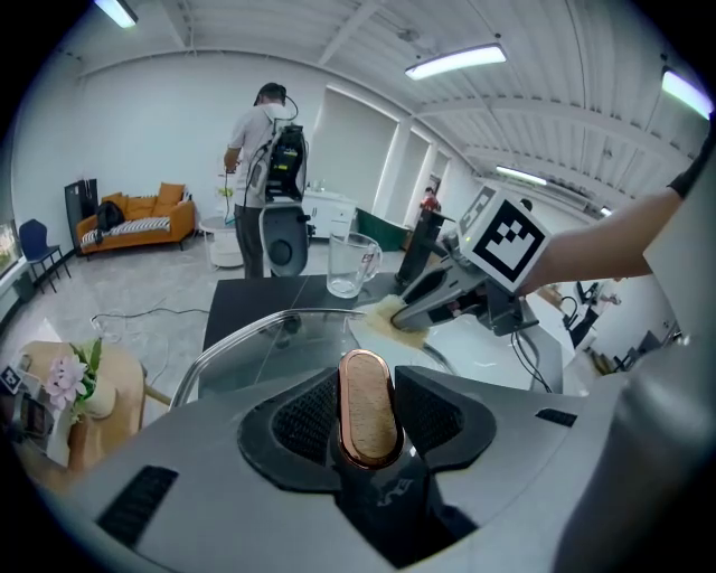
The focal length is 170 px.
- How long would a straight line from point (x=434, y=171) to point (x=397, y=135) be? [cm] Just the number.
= 139
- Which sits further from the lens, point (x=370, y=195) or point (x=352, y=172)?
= point (x=370, y=195)
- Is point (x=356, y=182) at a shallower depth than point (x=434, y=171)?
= Yes
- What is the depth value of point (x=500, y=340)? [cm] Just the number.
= 32
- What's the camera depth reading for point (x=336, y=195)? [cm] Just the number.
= 252
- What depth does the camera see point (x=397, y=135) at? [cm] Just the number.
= 261
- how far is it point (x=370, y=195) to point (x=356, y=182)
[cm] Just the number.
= 43
